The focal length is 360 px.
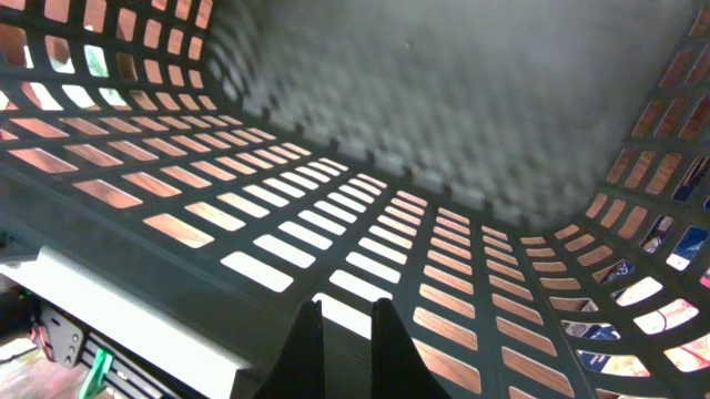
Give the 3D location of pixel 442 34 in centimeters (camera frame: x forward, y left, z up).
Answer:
(29.3, -7.4, 13.3)

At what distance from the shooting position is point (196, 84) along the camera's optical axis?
13.74 inches

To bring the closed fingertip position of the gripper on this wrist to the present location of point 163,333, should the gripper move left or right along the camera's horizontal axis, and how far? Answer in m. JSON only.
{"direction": "left", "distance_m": 0.058}

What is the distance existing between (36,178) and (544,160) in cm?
31.6

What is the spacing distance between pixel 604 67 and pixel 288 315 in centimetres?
28.7

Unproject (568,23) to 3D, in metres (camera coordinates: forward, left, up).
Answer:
(0.267, -0.163, 0.131)

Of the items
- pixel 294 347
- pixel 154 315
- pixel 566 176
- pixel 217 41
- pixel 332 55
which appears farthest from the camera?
pixel 217 41

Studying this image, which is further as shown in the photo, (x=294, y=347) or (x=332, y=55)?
(x=332, y=55)

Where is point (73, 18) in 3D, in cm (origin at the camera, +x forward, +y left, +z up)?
(23.6, 18.4, 11.9)

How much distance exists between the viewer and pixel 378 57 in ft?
1.01

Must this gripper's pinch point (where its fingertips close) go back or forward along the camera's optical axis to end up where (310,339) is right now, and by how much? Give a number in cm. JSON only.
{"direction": "back", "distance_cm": 2.3}

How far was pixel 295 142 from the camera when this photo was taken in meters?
0.33

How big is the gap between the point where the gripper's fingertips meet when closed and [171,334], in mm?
58

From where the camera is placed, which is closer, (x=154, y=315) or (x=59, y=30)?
(x=154, y=315)

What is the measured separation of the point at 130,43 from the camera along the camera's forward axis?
28.0cm

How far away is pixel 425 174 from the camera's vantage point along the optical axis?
0.31 m

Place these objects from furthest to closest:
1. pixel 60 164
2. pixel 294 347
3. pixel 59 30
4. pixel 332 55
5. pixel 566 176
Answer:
pixel 332 55 → pixel 566 176 → pixel 59 30 → pixel 60 164 → pixel 294 347

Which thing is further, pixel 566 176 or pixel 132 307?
pixel 566 176

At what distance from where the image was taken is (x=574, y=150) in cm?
27.9

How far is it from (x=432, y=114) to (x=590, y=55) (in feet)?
0.40

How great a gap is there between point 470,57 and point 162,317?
0.28 m

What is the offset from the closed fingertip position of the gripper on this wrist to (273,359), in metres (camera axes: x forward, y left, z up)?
(-0.035, 0.013, 0.008)

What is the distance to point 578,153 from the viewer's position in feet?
0.91

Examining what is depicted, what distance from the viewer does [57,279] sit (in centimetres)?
11.9

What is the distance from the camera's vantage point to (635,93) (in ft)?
0.85

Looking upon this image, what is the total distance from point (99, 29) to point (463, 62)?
0.27 meters

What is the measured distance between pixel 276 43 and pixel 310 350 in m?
0.32
